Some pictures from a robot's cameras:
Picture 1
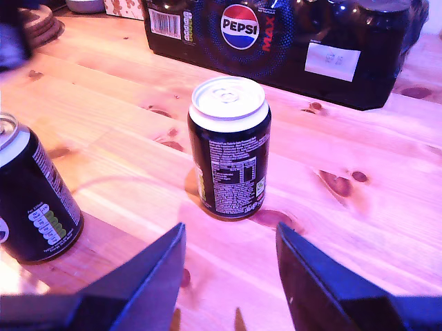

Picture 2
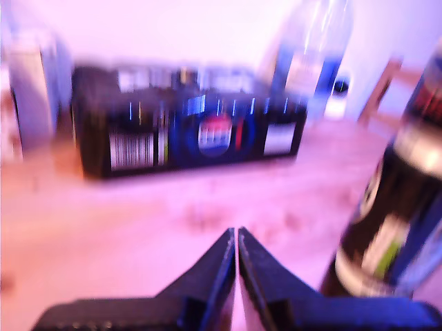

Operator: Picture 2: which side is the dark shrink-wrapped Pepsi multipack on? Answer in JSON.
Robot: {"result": "left"}
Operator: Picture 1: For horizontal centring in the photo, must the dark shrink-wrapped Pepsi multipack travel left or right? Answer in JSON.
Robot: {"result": "left"}
